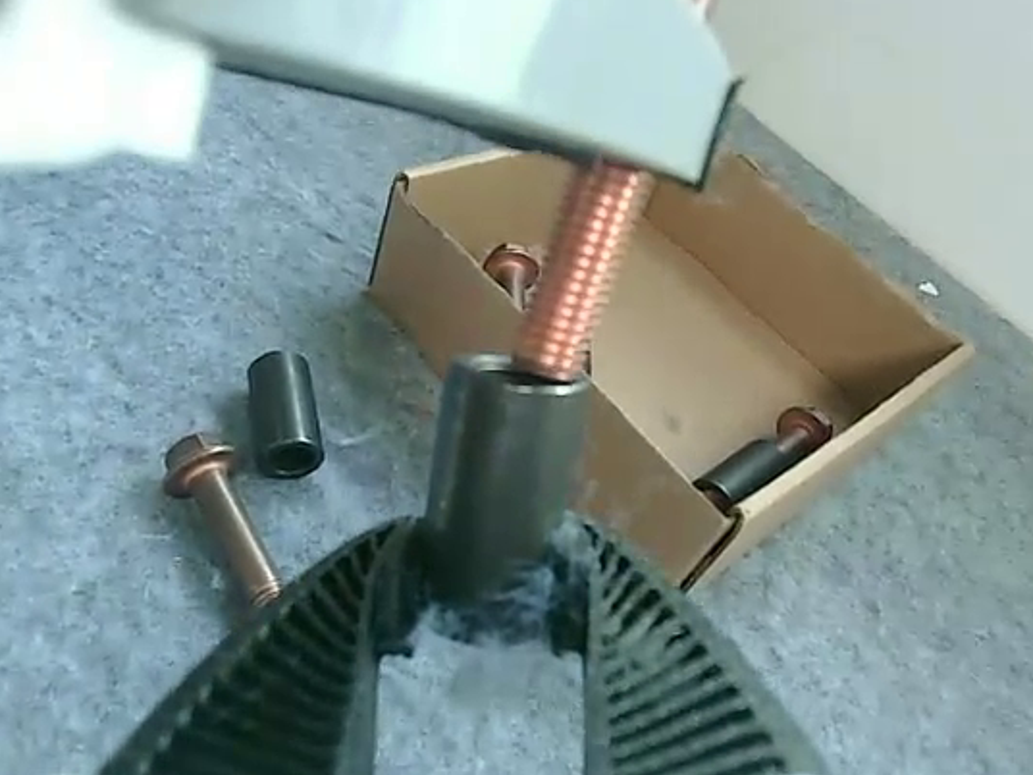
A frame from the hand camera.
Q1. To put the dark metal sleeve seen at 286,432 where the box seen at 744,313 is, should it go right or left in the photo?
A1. right

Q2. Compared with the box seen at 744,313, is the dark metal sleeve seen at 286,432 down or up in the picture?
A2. down

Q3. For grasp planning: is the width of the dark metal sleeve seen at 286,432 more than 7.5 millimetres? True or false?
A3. true

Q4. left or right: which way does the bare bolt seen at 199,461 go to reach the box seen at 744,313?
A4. right

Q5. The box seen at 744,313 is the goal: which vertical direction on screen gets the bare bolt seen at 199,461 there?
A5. up

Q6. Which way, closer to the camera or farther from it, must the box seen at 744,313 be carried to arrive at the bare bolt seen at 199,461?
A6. closer

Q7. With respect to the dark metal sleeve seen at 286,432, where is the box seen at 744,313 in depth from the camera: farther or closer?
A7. farther

